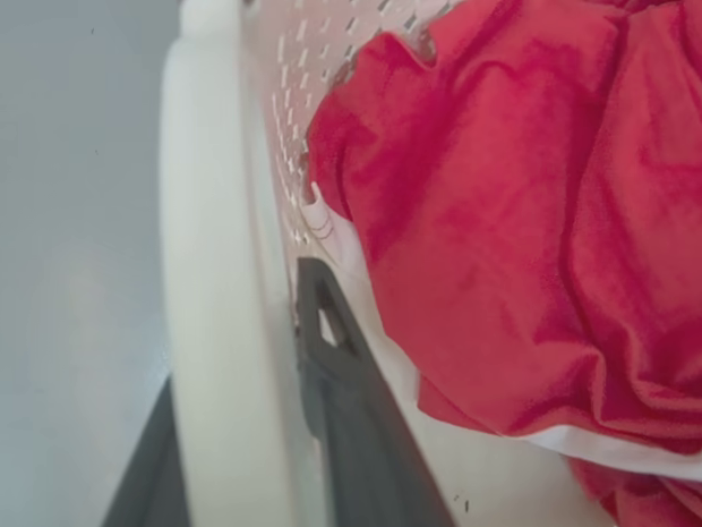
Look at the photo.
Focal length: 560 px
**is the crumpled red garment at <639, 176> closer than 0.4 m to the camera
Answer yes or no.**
yes

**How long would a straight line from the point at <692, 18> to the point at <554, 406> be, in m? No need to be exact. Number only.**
0.12

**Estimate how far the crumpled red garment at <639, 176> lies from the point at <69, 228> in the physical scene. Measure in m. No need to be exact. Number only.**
0.35

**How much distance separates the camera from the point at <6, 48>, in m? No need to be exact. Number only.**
0.36

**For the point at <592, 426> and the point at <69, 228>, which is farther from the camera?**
point at <69, 228>

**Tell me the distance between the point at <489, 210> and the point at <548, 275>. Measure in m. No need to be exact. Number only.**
0.03

